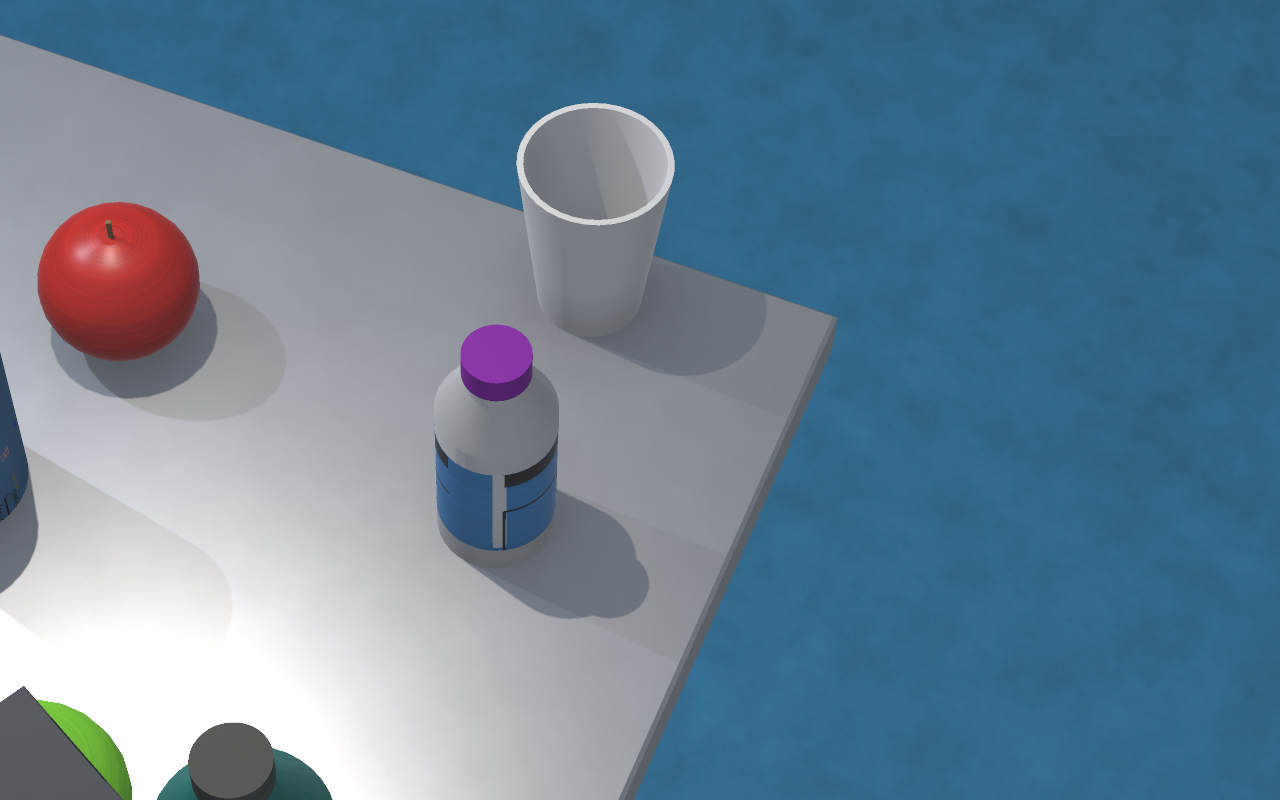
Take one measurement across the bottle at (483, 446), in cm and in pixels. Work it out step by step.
Real size ~ 5.2 cm
Edge pixels: (435, 446), (557, 446)
Size in pixels = 557 - 435 = 122 px
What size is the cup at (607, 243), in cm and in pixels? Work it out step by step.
Real size ~ 11.0 cm
Edge pixels: (585, 103), (621, 327)
Size in pixels = sqrt((621 - 585)**2 + (327 - 103)**2) = 227 px
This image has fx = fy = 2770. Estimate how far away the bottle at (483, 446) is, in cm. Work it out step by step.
Depth = focal length * real size / size in pixels = 2770 * 5.2 / 122 = 118.1 cm
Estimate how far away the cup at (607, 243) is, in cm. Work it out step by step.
Depth = focal length * real size / size in pixels = 2770 * 11.0 / 227 = 134.2 cm
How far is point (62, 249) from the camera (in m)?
1.250
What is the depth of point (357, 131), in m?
2.518
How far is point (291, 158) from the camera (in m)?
1.366
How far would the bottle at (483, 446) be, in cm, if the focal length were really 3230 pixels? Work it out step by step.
Depth = focal length * real size / size in pixels = 3230 * 5.2 / 122 = 137.7 cm
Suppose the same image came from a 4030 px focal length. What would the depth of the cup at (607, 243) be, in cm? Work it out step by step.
Depth = focal length * real size / size in pixels = 4030 * 11.0 / 227 = 195.3 cm
